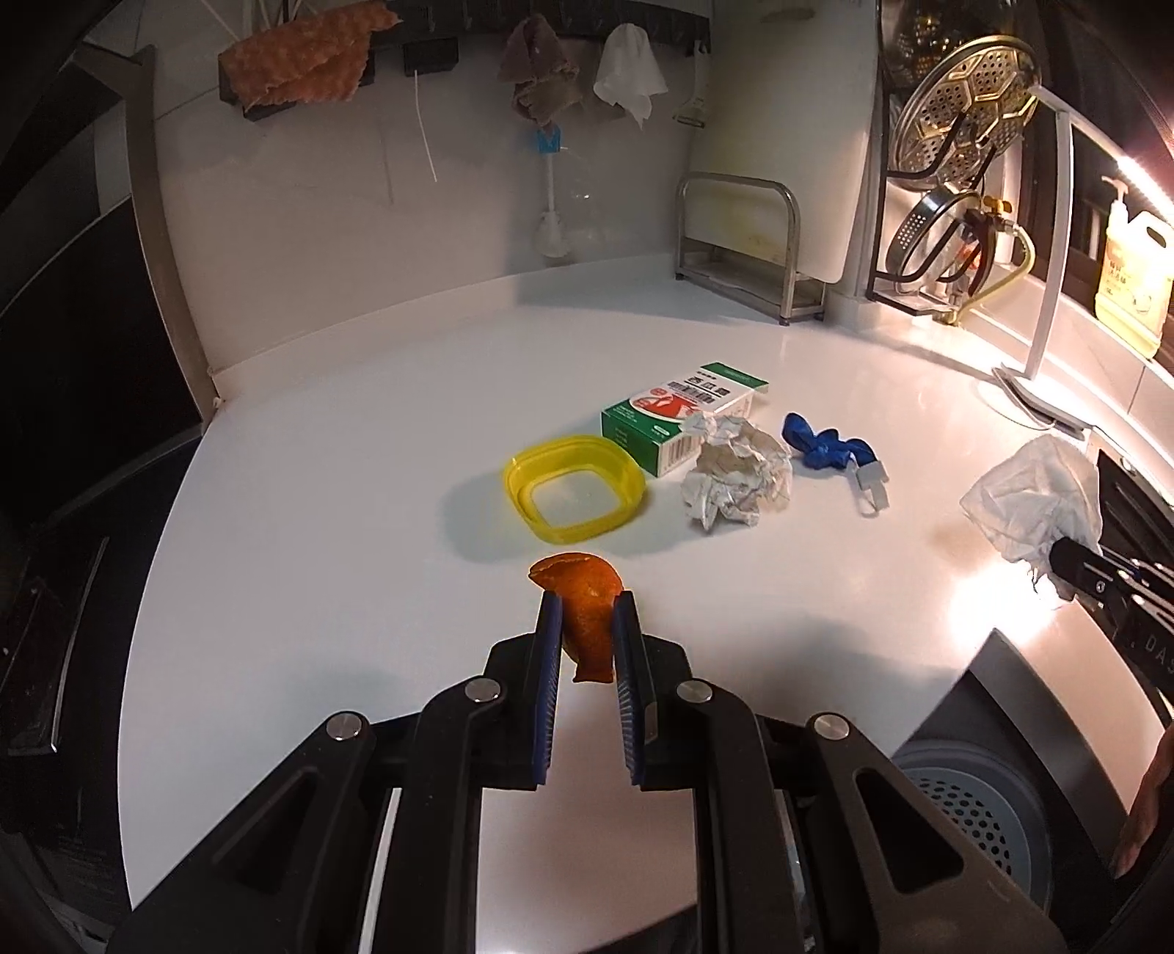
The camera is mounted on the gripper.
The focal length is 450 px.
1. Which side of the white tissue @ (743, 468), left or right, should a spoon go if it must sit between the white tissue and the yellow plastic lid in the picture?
Left
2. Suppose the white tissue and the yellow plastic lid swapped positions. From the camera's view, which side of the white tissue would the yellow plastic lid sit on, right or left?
Right
